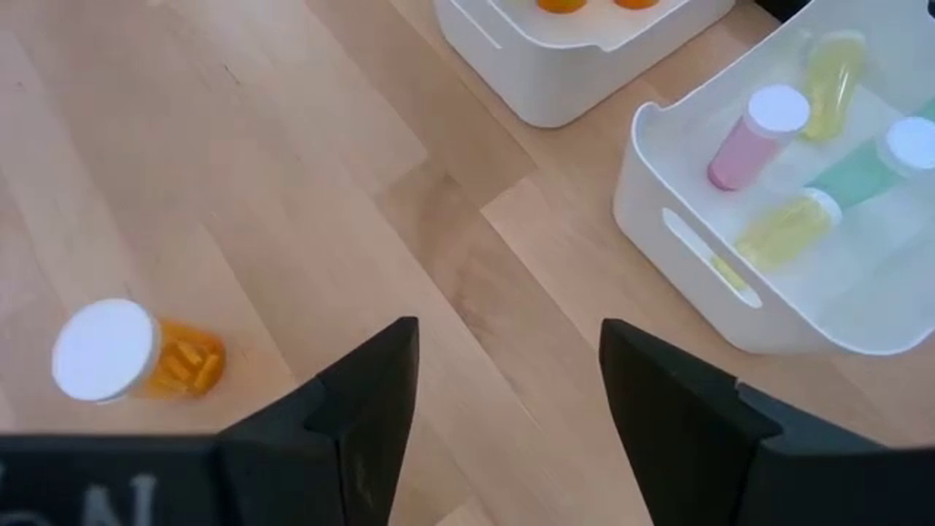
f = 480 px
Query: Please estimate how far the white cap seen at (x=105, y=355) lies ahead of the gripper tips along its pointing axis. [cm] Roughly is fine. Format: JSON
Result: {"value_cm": 8}
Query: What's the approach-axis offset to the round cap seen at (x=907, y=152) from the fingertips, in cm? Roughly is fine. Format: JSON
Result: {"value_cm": 12}
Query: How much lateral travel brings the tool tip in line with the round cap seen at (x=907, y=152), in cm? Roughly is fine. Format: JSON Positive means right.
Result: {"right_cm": 19}
